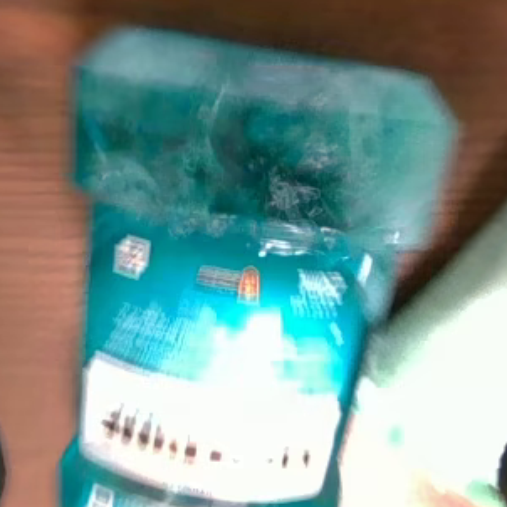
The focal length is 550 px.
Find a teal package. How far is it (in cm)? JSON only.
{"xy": [227, 309], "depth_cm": 11.1}
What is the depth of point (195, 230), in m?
0.107
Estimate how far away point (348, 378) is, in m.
0.120
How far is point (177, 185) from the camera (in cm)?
10.5
